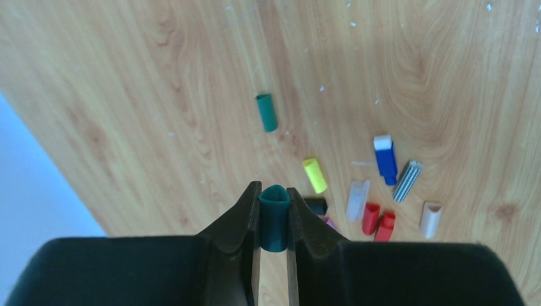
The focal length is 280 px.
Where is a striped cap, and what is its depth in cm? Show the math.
Location: (406, 182)
Edges: (397, 201), (418, 161)
Size in the image = √((418 − 397)² + (201 − 161)²) = 45 px
Real size ≈ 3.6 cm
Depth = focal length × real size / size in the image = 280 × 3.6 / 45 = 22.4 cm
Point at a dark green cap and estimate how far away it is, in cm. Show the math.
Location: (274, 224)
Edges: (274, 185), (274, 252)
Size in the image = 252 − 185 = 67 px
Real size ≈ 3.0 cm
Depth = focal length × real size / size in the image = 280 × 3.0 / 67 = 12.5 cm
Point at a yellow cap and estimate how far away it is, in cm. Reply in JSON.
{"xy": [314, 175], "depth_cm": 23.9}
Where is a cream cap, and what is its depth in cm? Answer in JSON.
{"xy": [432, 220], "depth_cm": 21.4}
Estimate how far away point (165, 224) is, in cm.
40.8
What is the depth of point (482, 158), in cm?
18.5
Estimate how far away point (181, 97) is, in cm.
26.1
